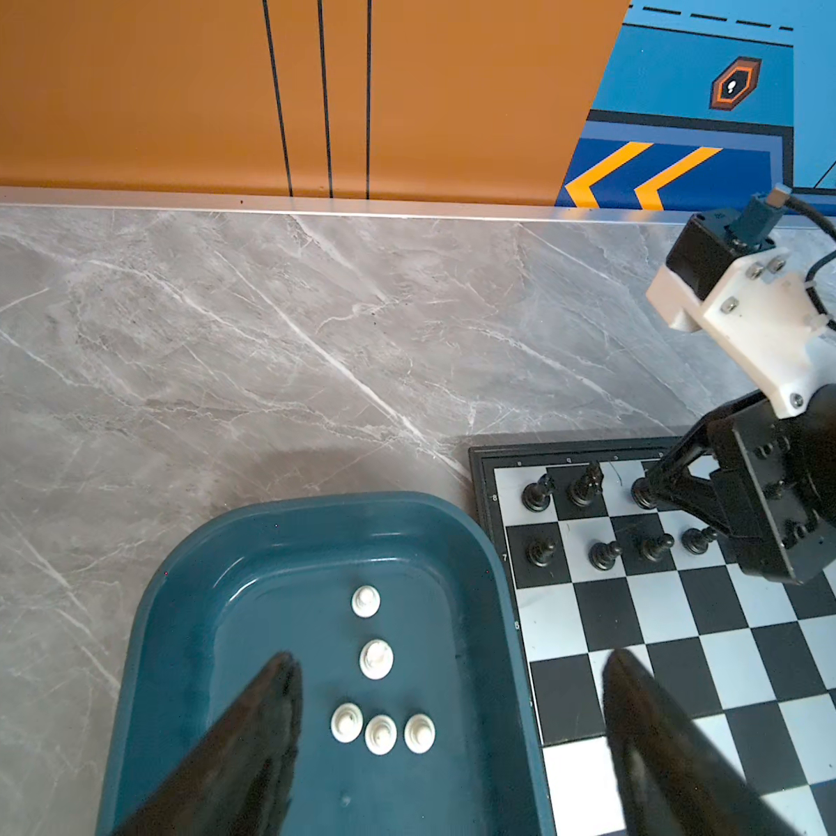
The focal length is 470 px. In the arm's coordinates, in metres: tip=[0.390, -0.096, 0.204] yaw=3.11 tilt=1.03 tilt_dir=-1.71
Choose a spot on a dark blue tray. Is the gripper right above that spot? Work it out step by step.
Dark blue tray: pixel (164, 652)
Where the gripper would land: (390, 708)
Offset right in the picture ≈ -0.105 m
Offset up in the picture ≈ 0.021 m
Picture right, in the arm's axes = (cos(yaw), sin(yaw)) = (cos(3.11), sin(3.11)) = (-1.000, 0.032)
Picture up, in the arm's axes = (-sin(yaw), cos(yaw)) = (-0.032, -1.000)
Move = offset right × picture right + offset up × picture up = -0.105 × (-1.000, 0.032) + 0.021 × (-0.032, -1.000) = (0.104, -0.024) m
Target = tip + move = (0.390, -0.096) + (0.104, -0.024) = (0.494, -0.120) m
Length of the move = √(0.104² + (-0.024)²) = 0.107 m
Lined up (within 0.02 m)? 0.107 ≥ 0.02, so no
